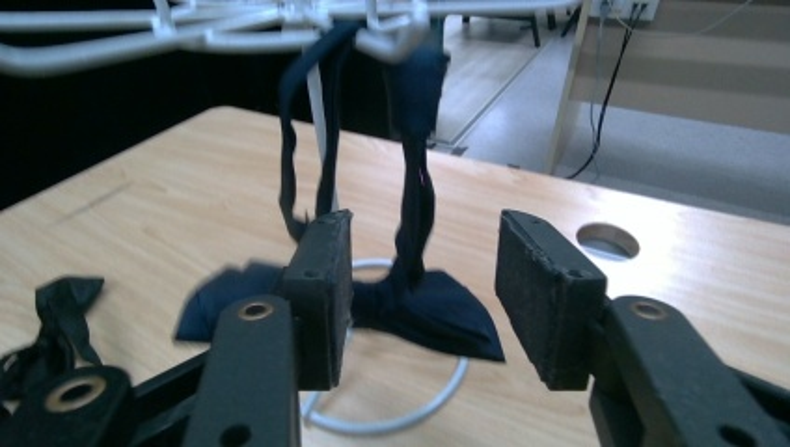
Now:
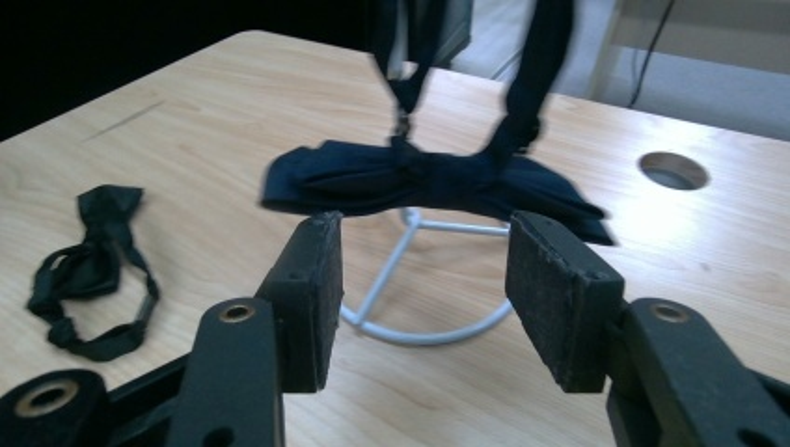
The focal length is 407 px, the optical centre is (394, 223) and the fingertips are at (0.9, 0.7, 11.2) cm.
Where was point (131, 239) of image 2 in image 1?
[87, 333]
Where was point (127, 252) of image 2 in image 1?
[81, 348]
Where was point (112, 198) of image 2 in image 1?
[71, 291]
